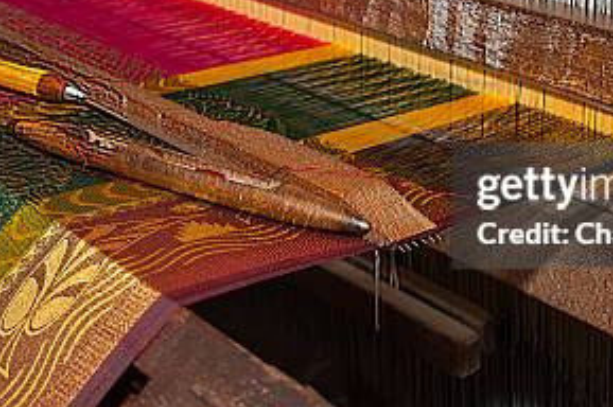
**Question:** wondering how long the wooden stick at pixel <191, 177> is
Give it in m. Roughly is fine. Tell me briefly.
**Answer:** 0.4m or so.

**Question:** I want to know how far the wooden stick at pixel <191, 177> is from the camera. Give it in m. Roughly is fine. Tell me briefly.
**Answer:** It's 1.9m away.

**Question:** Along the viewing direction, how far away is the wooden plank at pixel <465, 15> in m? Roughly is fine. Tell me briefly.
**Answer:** I'd estimate 2.1m.

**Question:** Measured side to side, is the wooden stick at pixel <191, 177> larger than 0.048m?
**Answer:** No

